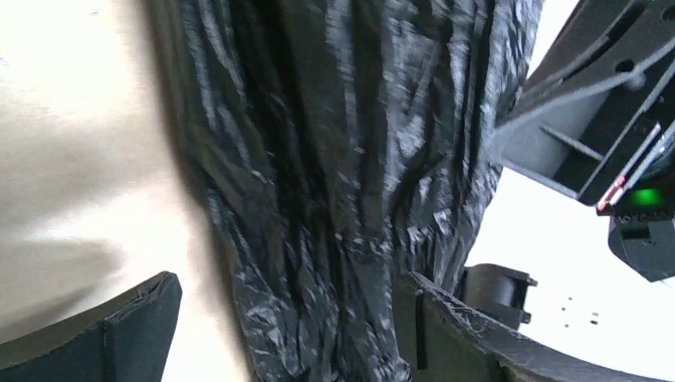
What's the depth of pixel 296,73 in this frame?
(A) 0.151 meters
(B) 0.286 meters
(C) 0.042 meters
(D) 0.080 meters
A
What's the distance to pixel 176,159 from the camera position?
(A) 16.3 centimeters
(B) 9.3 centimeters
A
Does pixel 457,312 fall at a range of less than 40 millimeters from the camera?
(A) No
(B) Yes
A
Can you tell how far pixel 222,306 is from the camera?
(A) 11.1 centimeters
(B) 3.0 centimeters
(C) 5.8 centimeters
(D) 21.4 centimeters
D
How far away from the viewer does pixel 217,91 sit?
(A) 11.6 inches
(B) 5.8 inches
B
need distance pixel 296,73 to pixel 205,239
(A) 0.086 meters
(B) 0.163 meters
A
